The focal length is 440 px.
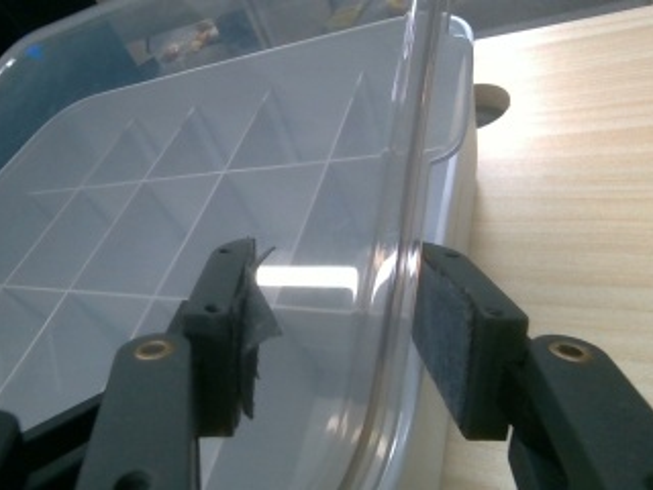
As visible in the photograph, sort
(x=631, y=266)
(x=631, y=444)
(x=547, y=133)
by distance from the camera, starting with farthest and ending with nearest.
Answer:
(x=547, y=133) > (x=631, y=266) > (x=631, y=444)

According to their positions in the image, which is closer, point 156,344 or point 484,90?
point 156,344

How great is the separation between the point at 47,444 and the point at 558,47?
354 millimetres

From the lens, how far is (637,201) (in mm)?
220

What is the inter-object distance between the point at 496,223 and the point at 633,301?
6.9 centimetres

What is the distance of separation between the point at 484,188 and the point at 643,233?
0.246 feet

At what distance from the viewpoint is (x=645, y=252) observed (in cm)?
20.3

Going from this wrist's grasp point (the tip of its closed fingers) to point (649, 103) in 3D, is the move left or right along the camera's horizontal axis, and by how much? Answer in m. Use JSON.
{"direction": "right", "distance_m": 0.175}

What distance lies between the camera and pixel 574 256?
0.212 m

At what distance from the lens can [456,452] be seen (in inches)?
6.94

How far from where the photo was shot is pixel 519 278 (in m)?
0.214

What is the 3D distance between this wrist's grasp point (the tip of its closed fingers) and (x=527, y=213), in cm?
16.2

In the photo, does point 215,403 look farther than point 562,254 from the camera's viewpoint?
No

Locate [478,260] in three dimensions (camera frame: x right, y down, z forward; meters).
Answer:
(0.075, 0.008, 0.227)

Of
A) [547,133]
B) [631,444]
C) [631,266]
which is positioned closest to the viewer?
[631,444]

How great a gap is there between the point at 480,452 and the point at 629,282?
0.317 feet

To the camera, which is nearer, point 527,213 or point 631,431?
point 631,431

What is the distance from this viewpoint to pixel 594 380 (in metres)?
0.067

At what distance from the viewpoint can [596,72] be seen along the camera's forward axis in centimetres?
28.2

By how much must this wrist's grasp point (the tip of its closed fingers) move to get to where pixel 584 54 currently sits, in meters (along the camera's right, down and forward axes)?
(0.165, -0.131, 0.183)

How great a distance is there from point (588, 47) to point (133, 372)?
33.9cm

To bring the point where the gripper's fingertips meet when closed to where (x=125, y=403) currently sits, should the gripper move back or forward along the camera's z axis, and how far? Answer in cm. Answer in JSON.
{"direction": "back", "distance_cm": 5.6}

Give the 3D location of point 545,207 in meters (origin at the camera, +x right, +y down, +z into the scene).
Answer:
(0.111, -0.019, 0.234)

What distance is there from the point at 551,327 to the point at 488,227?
0.062 metres

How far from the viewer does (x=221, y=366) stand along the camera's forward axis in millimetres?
74

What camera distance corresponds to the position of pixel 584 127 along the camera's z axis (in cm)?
25.8

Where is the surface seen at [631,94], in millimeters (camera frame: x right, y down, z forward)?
(171, -84, 262)
